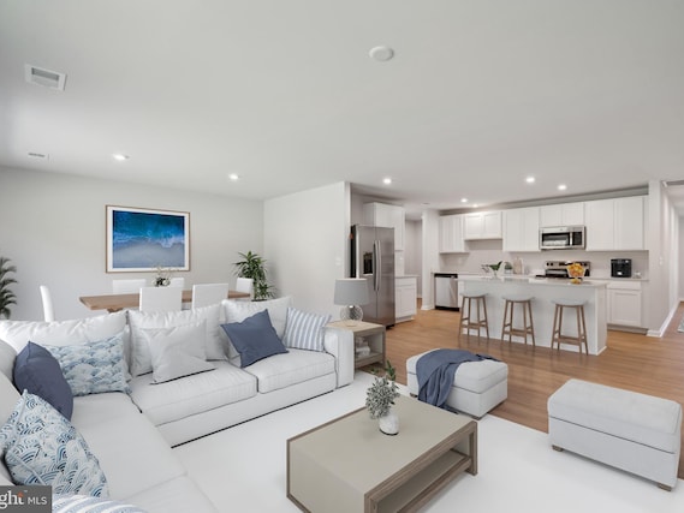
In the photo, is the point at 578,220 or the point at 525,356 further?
the point at 578,220

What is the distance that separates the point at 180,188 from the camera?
20.7 ft

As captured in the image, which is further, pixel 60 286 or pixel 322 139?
pixel 60 286

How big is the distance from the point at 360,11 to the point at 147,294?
11.4 feet

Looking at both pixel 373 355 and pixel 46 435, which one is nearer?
pixel 46 435

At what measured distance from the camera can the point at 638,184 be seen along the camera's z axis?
567 centimetres

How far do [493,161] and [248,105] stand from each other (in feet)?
10.2

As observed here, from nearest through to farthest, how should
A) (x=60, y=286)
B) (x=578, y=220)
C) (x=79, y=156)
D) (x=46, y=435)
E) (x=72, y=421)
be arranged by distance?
(x=46, y=435) → (x=72, y=421) → (x=79, y=156) → (x=60, y=286) → (x=578, y=220)

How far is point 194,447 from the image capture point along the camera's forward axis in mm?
2435

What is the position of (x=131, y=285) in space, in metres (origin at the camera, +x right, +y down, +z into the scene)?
(-3.02, 0.41, 5.17)

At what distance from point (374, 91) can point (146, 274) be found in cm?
521

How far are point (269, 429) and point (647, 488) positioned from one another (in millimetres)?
2401

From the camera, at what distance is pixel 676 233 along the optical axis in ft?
28.4

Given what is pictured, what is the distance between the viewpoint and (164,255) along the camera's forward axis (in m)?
6.26

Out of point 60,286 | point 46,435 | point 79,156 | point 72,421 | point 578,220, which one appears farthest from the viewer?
point 578,220

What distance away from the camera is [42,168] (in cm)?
506

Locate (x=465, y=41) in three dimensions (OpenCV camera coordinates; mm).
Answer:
(715, -1237, 1996)

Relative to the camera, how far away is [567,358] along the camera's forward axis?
14.4ft

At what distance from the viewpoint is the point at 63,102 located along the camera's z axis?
288 centimetres

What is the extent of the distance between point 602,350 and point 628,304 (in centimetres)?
181

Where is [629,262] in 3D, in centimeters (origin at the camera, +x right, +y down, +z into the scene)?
(515, 11, 611)

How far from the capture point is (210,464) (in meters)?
2.26

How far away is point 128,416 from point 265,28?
231 centimetres
